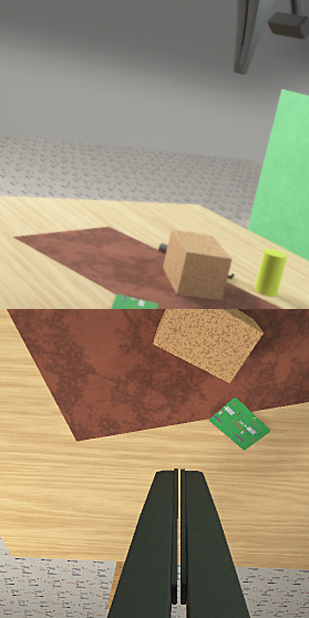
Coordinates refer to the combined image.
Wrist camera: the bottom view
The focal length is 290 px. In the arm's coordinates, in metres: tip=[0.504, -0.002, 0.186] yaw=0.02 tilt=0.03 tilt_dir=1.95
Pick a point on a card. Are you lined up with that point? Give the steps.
Card: at (239, 424)
Where the gripper would land: (183, 313)
Gap right in the picture ≈ 0.089 m
Gap up in the picture ≈ -0.171 m
Picture right, in the arm's axes = (cos(yaw), sin(yaw)) = (cos(0.02), sin(0.02)) = (1.000, 0.020)
Picture up, in the arm's axes = (-sin(yaw), cos(yaw)) = (-0.020, 1.000)
Move = gap right * picture right + gap up * picture up = 0.089 * (1.000, 0.020) + (-0.171) * (-0.020, 1.000) = (0.092, -0.169) m
Goal = tip + move = (0.504, -0.002) + (0.092, -0.169) = (0.596, -0.171) m
Length of the move = sqrt(0.092^2 + (-0.169)^2) = 0.192 m
Lined up (within 0.02 m)? 0.192 >= 0.02, so no
